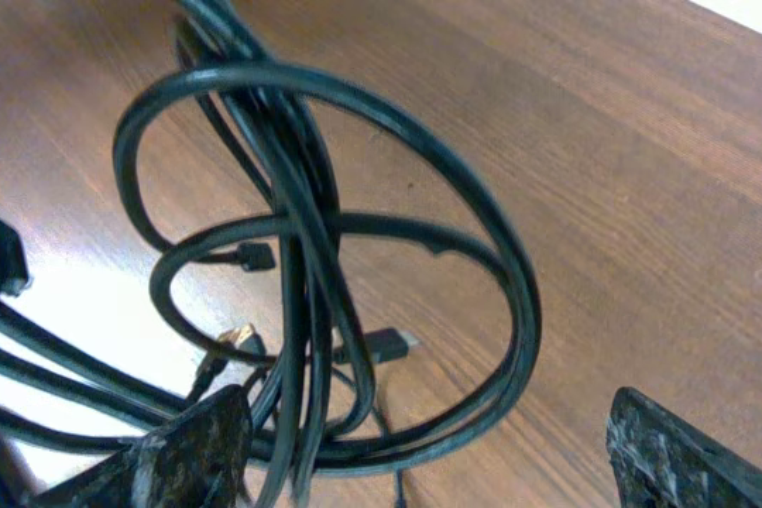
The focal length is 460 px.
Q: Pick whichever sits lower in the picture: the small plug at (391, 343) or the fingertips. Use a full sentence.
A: In the picture, the fingertips appear lower than the small plug at (391, 343).
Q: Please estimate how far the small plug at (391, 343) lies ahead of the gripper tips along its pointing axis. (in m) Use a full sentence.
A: Looking down the gripper's axis, the fingertips are behind the small plug at (391, 343) by 0.24 metres.
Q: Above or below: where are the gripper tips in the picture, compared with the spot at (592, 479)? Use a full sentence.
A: In the picture, the gripper tips are above the spot at (592, 479).
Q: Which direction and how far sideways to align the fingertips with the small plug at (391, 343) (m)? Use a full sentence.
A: Relative to the jaws, the side-to-side position of the small plug at (391, 343) is 0.03 metres to the left.
